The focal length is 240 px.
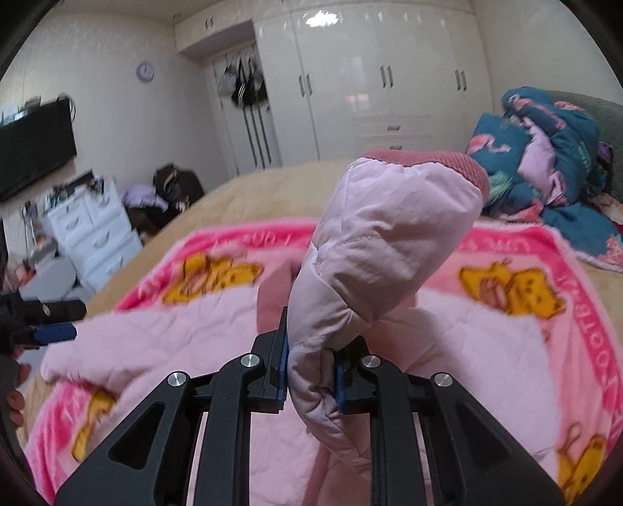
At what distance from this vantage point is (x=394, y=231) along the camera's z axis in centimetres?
7.3

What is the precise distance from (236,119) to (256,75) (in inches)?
26.00

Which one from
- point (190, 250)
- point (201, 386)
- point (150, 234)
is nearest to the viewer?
point (201, 386)

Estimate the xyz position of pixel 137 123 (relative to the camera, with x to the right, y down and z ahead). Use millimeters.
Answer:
(-1588, -1214, 1521)

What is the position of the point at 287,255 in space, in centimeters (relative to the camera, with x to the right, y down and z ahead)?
(-4.8, 0.0, 50.6)

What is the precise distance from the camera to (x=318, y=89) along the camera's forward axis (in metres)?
1.90

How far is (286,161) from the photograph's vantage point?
237.4cm

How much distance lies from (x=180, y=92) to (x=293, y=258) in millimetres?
2840

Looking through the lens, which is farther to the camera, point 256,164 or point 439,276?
point 256,164

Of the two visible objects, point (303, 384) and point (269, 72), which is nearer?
point (303, 384)

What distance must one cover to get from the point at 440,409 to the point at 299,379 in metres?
0.05

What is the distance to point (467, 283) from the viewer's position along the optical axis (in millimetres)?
341

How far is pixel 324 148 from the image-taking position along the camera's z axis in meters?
2.24

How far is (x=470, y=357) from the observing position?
210 mm

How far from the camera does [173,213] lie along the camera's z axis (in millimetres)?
1538

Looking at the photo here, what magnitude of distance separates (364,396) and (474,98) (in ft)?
9.11

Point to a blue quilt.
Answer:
(537, 163)

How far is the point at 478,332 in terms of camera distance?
0.23 meters
